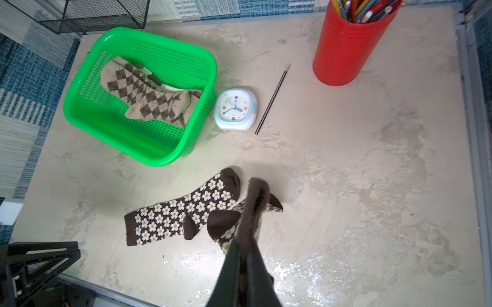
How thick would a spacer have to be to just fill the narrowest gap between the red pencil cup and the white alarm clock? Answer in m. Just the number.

0.147

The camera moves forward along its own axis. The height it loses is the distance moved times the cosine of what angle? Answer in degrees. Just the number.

17

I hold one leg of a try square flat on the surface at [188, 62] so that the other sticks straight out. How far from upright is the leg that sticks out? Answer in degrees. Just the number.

79

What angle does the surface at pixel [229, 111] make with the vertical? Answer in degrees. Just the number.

88

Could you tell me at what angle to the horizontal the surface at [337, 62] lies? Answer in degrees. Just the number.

88

